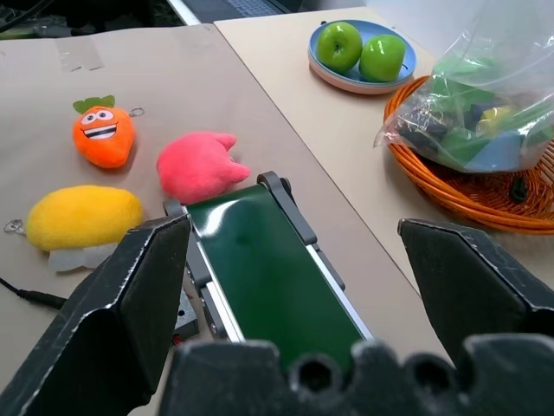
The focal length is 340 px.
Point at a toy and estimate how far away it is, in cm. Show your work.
Position in the image: (196, 169)
Edges: (160, 182), (227, 154)
Size in pixels = √((227 − 160)² + (182 − 154)²) = 73 px
Physical size ≈ 7.8 cm
Depth = focal length × physical size / size in pixels = 340 × 7.8 / 73 = 36.3 cm
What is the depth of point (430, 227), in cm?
8.7
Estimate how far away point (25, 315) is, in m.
0.285
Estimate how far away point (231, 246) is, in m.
0.290
